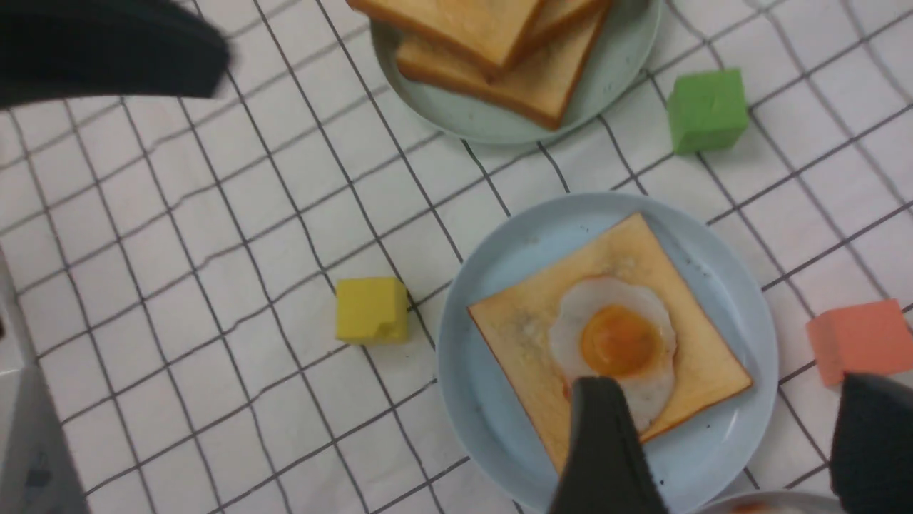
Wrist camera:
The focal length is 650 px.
> Is the horizontal gap from the light blue plate at [699, 455] to the left edge bigger than half the image width?
Yes
> When pixel columns are numbered from the right, which object has the smaller column index, the green block at [708, 109] or the salmon block at [860, 338]?
The salmon block
> Starting at the middle of the photo, does the path to the salmon block at [860, 338] head away from or towards the left border?
Away from
> Splitting the photo down the middle, which half would be wrong to throw away if the green block at [708, 109] is needed, right or left?
Right
